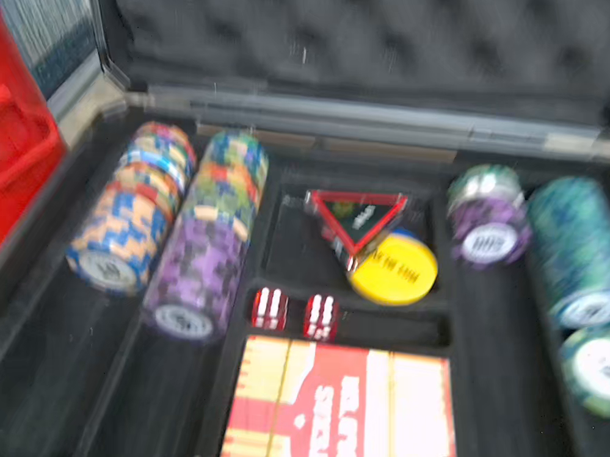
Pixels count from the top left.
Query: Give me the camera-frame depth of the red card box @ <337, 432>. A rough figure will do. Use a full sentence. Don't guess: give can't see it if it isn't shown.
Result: The photo places the red card box @ <337, 432> at a depth of 0.16m.
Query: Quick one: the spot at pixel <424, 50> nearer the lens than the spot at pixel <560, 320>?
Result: no
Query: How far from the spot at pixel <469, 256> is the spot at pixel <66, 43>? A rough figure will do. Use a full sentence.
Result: The vector from the spot at pixel <66, 43> to the spot at pixel <469, 256> has a length of 0.41m.
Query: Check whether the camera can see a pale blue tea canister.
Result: no
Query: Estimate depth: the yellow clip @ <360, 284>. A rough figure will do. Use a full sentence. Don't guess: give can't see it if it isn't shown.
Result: can't see it
